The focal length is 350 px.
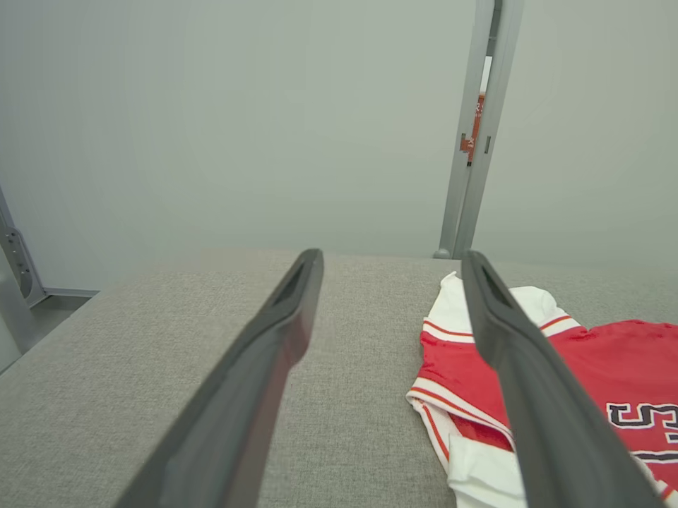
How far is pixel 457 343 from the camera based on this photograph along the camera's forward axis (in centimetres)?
29.7

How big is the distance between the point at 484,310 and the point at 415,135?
654 millimetres

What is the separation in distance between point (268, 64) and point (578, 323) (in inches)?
25.42

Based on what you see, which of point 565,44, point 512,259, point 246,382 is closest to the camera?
point 246,382

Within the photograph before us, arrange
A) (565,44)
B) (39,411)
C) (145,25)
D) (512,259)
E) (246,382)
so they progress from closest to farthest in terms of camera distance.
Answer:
(246,382), (39,411), (565,44), (145,25), (512,259)

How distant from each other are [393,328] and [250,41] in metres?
0.582

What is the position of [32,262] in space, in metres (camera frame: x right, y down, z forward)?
(-0.739, 0.019, 0.895)

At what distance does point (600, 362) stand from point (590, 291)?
150 millimetres

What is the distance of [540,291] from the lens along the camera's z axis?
1.163 ft

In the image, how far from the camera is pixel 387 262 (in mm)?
466

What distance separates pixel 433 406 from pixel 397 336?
8.2 cm

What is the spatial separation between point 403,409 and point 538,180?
638 millimetres

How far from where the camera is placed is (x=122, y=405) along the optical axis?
0.271 meters

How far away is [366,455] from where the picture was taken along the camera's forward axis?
22.7 centimetres

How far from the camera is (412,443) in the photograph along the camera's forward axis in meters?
0.232

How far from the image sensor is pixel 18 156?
76.7 centimetres

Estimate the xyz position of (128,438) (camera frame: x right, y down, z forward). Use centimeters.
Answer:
(-14.1, 12.4, 24.6)

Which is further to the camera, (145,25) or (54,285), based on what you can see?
(54,285)

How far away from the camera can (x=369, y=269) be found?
443 millimetres

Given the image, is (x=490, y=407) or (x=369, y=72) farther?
(x=369, y=72)

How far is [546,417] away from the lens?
0.188ft

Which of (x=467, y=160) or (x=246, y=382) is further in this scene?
(x=467, y=160)

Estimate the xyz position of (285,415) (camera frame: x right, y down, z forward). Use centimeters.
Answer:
(-3.7, 11.6, 25.4)
